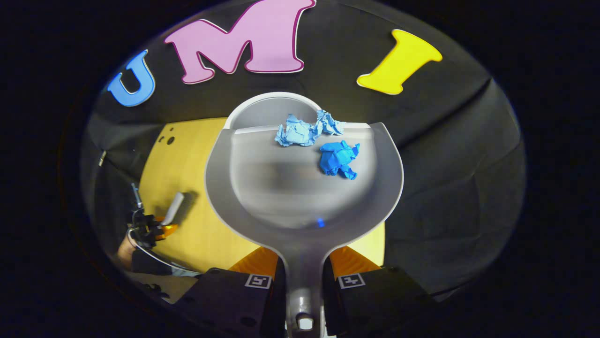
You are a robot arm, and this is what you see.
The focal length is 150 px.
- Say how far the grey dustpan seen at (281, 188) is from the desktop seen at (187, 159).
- 21.1 inches
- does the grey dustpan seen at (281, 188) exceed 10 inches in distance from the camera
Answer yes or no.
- no
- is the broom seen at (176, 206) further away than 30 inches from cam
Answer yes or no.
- no
